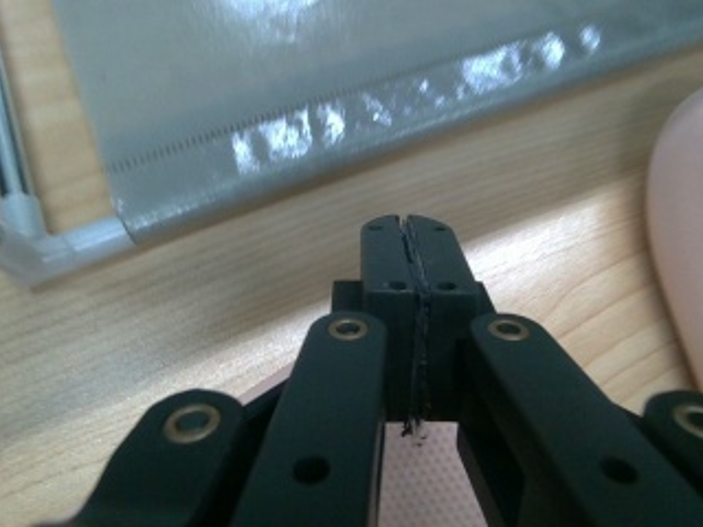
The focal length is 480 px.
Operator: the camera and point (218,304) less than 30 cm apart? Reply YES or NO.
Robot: YES.
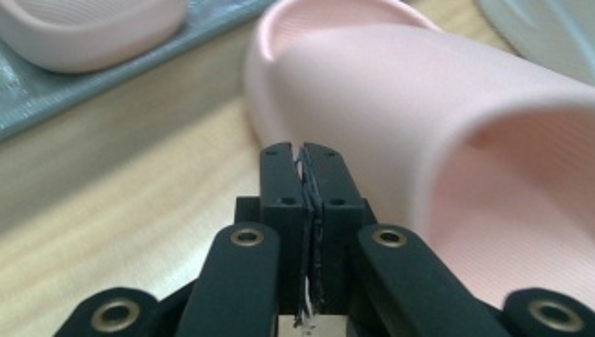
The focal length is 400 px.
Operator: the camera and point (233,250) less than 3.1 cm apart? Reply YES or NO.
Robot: NO.
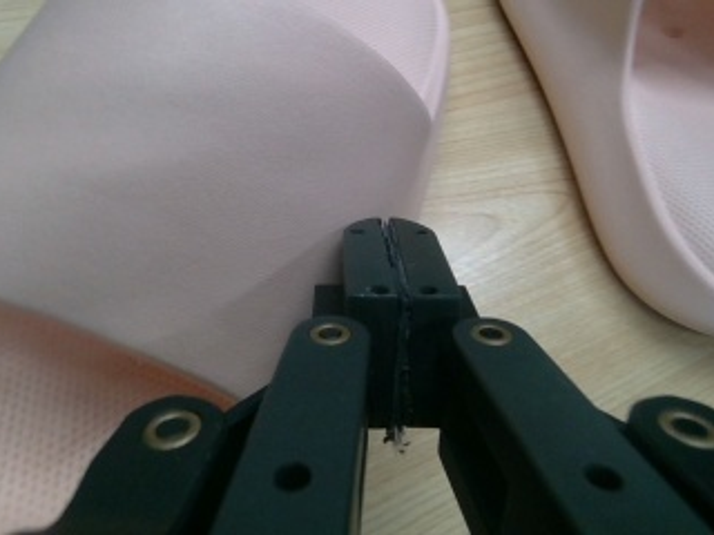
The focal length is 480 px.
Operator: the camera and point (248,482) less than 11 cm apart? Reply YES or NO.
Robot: YES.
